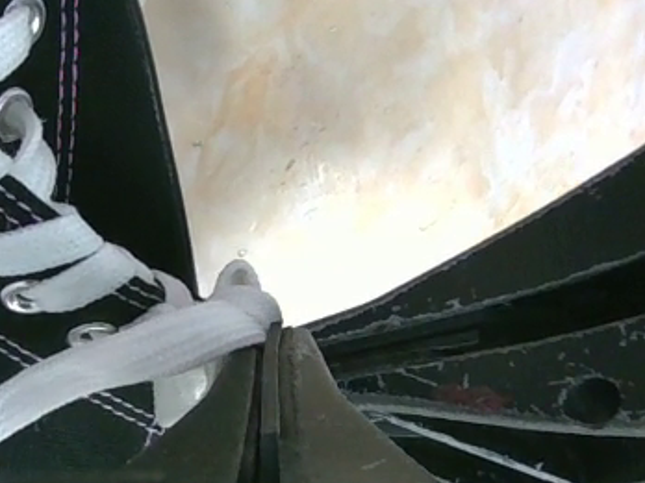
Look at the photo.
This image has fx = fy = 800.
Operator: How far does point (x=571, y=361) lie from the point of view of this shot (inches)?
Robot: That's 5.3 inches.
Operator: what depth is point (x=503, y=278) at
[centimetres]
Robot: Approximately 14.7 centimetres.
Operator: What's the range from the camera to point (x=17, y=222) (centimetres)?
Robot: Somewhere near 12.2 centimetres.
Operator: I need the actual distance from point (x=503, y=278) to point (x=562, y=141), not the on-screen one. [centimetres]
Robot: Somewhere around 22.0 centimetres.
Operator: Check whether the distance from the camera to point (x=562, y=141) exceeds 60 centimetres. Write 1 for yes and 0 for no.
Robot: 0
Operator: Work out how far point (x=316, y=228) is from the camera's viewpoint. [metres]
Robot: I'd estimate 0.251 metres.
